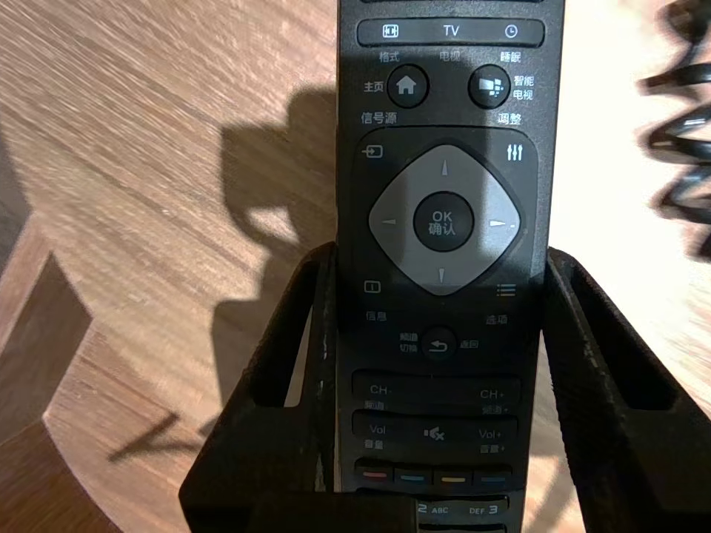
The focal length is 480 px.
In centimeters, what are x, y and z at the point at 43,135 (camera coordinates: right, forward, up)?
(-10.2, 16.1, 4.3)

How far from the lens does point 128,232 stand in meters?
0.163

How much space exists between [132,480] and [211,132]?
0.773 ft

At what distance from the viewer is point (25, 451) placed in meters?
0.270

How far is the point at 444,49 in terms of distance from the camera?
0.268 ft

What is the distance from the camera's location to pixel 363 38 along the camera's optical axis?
84 mm

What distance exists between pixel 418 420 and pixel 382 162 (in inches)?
2.00

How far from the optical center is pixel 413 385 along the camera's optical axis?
0.304 ft

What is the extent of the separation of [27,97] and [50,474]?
21.9 centimetres

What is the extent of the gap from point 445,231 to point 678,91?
0.106 meters

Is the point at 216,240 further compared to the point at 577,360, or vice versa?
the point at 216,240

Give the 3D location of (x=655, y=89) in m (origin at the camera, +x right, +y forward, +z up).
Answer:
(0.091, 0.138, 0.054)

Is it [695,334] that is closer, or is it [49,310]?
[695,334]

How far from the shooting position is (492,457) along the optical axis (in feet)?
0.306

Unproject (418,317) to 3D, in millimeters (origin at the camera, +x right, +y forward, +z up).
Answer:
(12, 90, -10)

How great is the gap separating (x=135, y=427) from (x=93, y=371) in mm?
41

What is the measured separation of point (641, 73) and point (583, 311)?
0.103m

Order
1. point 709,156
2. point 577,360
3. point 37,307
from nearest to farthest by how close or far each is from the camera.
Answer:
point 577,360, point 709,156, point 37,307

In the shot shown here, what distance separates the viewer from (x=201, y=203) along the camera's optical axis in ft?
0.525

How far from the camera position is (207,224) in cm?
16.1

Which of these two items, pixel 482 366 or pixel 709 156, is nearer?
pixel 482 366

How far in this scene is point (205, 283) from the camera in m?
0.163

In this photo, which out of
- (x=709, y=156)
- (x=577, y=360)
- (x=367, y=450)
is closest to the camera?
(x=577, y=360)
